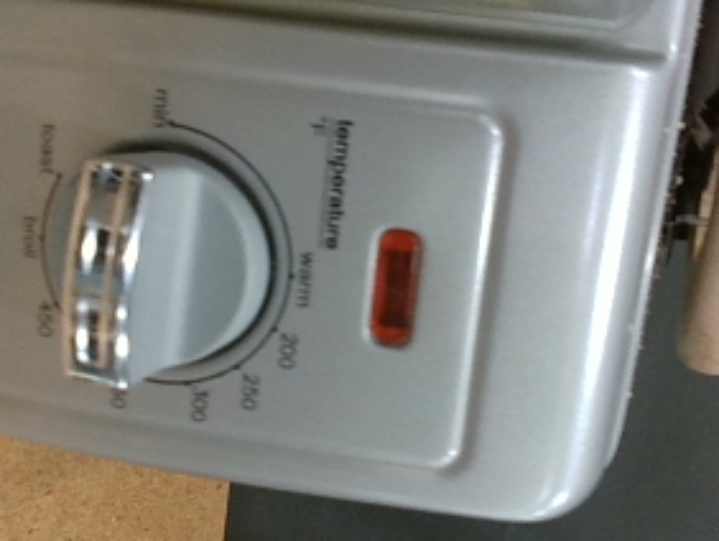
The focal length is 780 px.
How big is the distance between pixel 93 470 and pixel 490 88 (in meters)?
0.352

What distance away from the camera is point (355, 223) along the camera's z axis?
0.413 feet

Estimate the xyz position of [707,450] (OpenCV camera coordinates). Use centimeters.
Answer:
(19.2, 9.9, 43.2)

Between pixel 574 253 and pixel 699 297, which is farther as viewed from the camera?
pixel 699 297

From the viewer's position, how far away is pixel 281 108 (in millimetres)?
125

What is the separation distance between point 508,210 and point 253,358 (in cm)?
4.9

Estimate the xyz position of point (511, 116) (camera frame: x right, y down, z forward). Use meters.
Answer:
(0.023, -0.024, 0.120)

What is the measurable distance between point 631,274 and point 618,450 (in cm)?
35.5

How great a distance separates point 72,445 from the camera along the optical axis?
0.462ft

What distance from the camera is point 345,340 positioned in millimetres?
129

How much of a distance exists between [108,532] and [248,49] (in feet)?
1.219

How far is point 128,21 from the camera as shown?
0.418 ft

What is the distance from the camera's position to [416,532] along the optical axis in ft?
1.672

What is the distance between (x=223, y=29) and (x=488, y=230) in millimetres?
53

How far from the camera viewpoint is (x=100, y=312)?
0.366 feet

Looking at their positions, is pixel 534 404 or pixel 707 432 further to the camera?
pixel 707 432

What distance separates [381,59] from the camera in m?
0.121

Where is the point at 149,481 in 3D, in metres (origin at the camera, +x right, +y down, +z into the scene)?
(-0.122, 0.122, 0.455)

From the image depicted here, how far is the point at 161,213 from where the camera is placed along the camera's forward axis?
0.115m

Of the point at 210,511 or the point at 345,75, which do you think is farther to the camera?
the point at 210,511

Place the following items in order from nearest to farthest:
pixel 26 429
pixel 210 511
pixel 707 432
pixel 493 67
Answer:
pixel 493 67, pixel 26 429, pixel 707 432, pixel 210 511

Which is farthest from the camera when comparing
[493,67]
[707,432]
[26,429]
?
[707,432]
